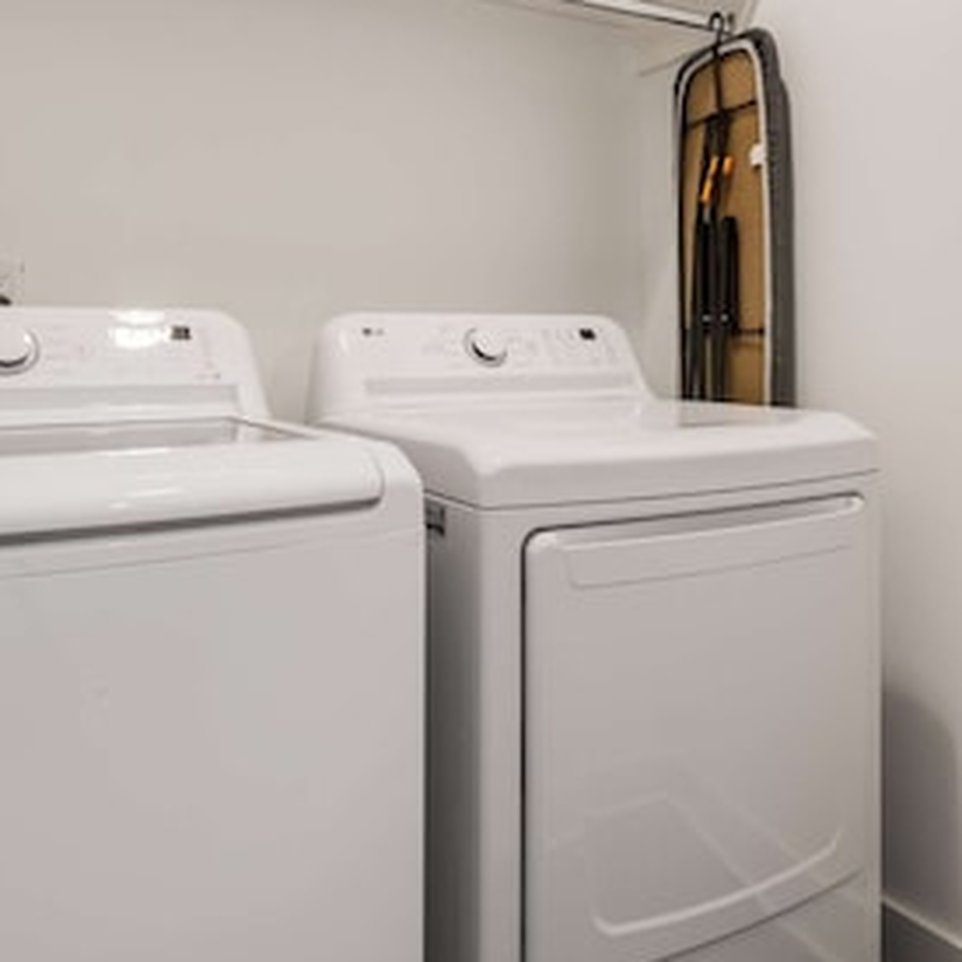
The ironing board cover appears at a camera distance of one hundred eighty-six centimetres.
The scene depth at the washer lid at [19, 487] is ninety-seven centimetres.
Of the surface at [690, 638] and the surface at [229, 54], the one nearer the lens is the surface at [690, 638].
